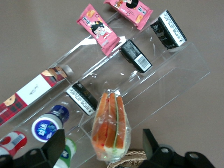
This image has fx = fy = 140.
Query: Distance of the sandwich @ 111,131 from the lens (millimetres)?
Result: 194 millimetres or so.
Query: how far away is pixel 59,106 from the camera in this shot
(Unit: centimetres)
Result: It's about 33.5 centimetres away.
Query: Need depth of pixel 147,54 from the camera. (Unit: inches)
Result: It's 16.3 inches away.
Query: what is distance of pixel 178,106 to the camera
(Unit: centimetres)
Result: I'd estimate 44.4 centimetres.
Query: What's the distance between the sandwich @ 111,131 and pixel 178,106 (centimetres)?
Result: Around 33.2 centimetres.
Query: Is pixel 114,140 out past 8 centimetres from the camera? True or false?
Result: true
